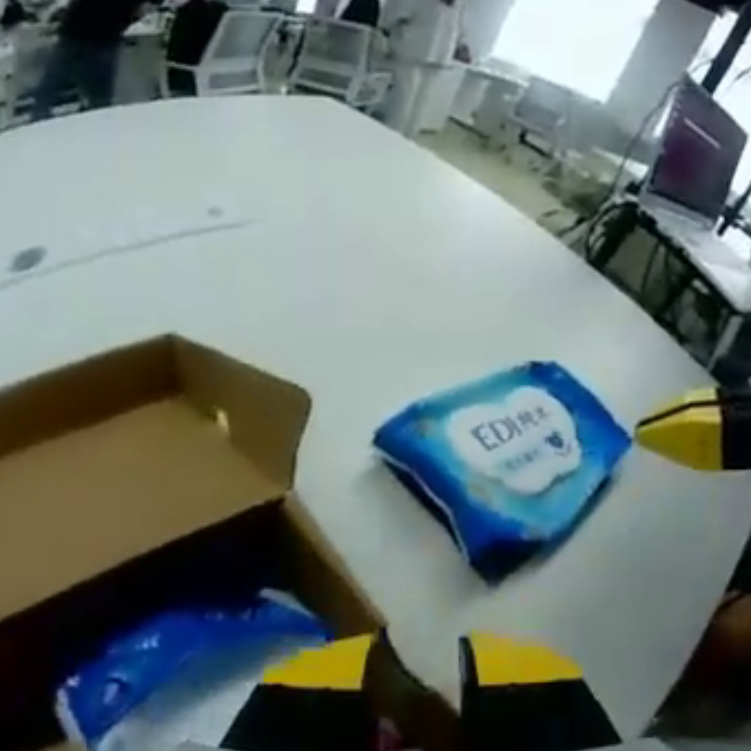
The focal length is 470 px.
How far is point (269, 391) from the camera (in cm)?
18.5
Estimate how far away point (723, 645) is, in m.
0.557
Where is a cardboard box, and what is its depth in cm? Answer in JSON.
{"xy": [107, 490], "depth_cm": 17.1}
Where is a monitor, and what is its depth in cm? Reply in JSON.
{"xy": [698, 147], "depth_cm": 60.0}
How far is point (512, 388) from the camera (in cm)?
33.6
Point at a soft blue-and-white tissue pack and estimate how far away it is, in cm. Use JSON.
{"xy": [506, 455], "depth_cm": 29.1}
